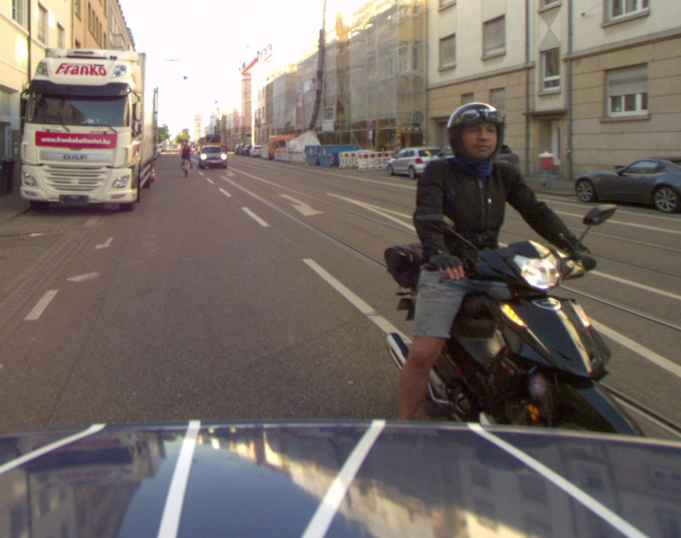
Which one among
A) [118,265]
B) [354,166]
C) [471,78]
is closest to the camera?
[118,265]

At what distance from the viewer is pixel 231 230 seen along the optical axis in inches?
402

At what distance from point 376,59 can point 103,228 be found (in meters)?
28.0

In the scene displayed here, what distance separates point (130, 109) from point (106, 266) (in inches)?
194

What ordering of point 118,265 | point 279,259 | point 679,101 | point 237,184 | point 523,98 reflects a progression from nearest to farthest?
point 118,265, point 279,259, point 679,101, point 237,184, point 523,98

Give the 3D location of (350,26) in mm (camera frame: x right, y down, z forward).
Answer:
(859, -19641, 43427)

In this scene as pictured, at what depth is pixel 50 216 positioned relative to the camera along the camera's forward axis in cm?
1135

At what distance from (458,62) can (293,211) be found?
64.8 ft

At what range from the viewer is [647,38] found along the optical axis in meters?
18.8

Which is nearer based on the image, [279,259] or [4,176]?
[279,259]

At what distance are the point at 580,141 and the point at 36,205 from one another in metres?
19.2

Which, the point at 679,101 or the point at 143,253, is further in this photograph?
the point at 679,101

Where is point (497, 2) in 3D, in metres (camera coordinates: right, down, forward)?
(6.92, -12.02, 25.39)

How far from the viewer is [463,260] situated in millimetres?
2819

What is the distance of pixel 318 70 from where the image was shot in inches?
1722

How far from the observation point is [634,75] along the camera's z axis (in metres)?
19.7

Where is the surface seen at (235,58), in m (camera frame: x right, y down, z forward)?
(-8.93, -17.90, 44.54)

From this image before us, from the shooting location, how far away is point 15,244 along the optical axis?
26.2 feet

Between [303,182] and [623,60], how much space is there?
11507 millimetres

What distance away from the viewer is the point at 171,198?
15.8m

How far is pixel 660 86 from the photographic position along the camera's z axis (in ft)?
61.5

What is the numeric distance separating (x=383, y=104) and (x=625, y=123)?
1572cm

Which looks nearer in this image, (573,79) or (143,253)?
(143,253)
